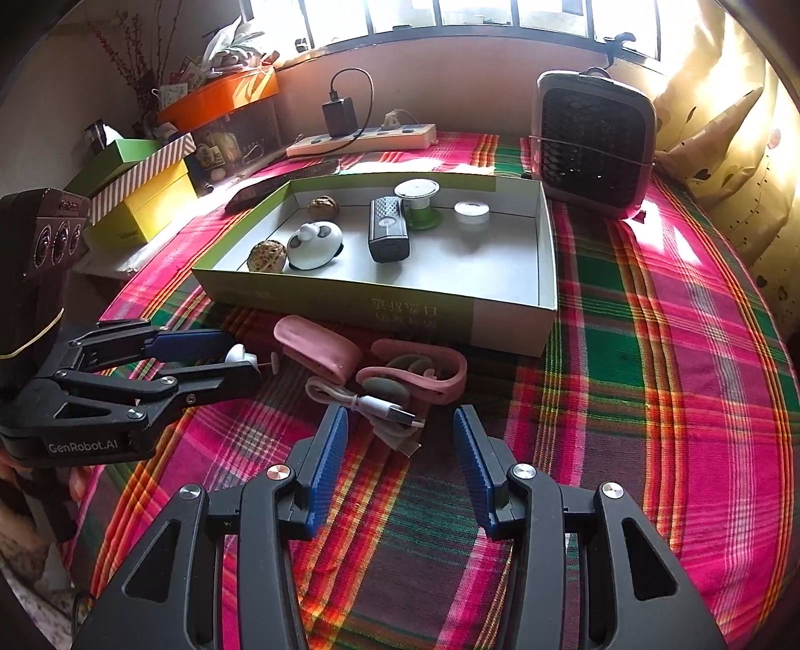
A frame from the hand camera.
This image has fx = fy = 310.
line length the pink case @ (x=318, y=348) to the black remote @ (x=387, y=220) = 0.111 m
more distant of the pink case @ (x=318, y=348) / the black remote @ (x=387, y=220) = the black remote
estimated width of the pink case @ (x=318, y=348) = 0.022 m
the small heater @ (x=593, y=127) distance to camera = 0.170 m
